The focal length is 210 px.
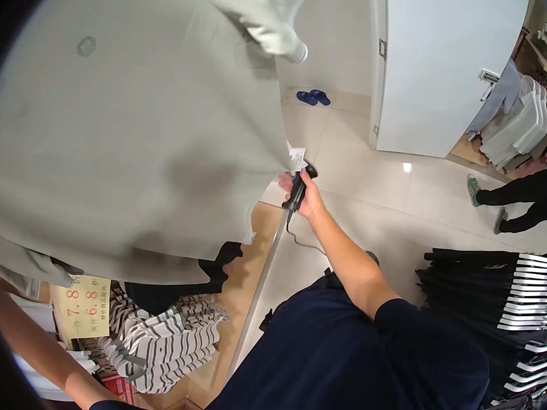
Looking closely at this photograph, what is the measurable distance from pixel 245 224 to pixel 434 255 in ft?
4.72

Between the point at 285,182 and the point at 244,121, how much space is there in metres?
0.34

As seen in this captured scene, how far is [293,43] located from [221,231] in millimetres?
395

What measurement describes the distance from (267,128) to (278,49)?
17.1 centimetres

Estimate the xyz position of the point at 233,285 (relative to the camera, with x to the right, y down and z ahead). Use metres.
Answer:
(-0.323, 0.639, 1.558)

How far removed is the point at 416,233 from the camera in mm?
1250

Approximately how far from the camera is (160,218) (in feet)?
0.92

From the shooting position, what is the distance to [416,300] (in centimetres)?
104.8

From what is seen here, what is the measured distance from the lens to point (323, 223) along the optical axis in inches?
20.54

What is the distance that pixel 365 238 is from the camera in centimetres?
136.3

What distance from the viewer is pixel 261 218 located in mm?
1735

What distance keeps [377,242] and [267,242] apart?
31.81 inches

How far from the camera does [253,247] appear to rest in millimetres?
1521

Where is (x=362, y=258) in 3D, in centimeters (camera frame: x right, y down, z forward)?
(18.7, 11.5, 40.6)

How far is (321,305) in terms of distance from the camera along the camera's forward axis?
391 millimetres

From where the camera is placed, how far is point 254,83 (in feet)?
0.69

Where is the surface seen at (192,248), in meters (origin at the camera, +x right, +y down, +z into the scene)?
(-0.176, 0.093, 0.422)
